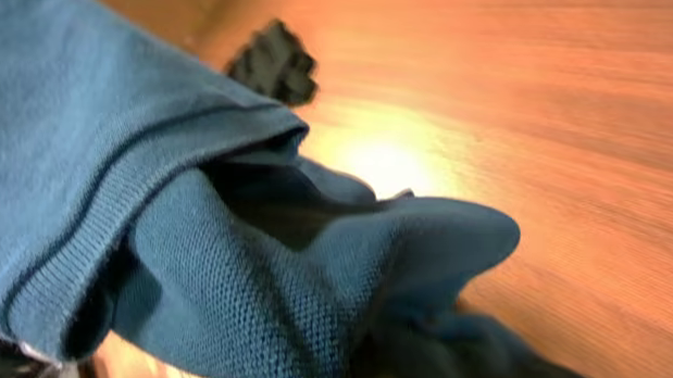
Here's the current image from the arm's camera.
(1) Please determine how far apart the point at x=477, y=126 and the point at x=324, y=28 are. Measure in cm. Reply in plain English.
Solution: The distance is about 32.1 cm.
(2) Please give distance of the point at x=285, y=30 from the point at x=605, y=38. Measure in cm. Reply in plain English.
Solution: My estimate is 41.3 cm.
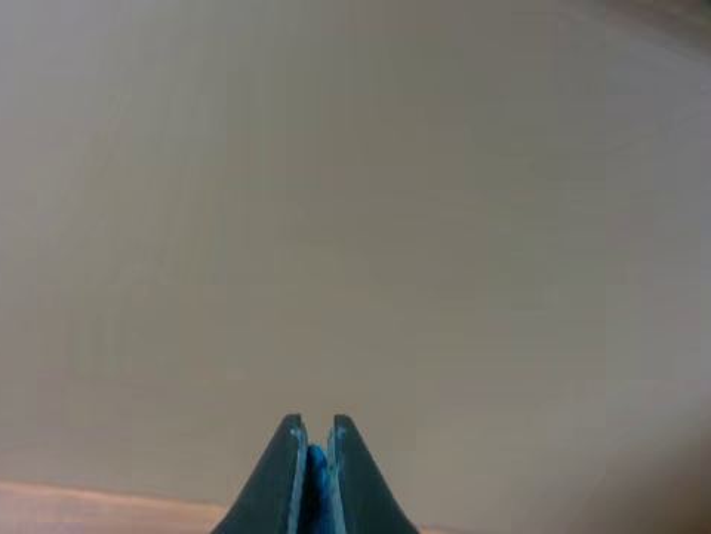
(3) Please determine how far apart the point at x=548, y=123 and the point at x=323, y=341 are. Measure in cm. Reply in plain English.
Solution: The distance is about 34.6 cm.
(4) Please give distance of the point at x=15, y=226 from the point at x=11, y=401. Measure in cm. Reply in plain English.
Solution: My estimate is 24.1 cm.
